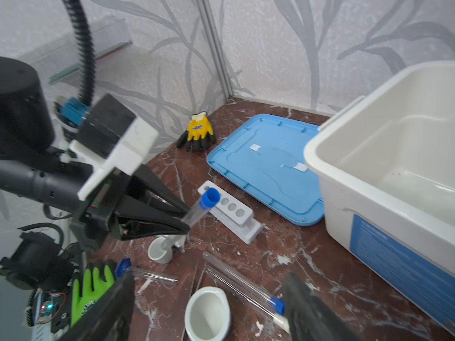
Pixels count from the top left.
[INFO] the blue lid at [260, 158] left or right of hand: Right.
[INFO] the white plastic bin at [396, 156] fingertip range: 16.5 in.
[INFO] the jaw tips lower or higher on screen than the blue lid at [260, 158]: Lower.
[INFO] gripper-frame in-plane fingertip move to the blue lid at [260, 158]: 5.7 in to the right and 4.4 in down.
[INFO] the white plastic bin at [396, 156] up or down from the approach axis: Down.
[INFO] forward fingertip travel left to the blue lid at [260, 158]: 15.7 in.
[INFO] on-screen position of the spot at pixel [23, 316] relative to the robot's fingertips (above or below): Below.
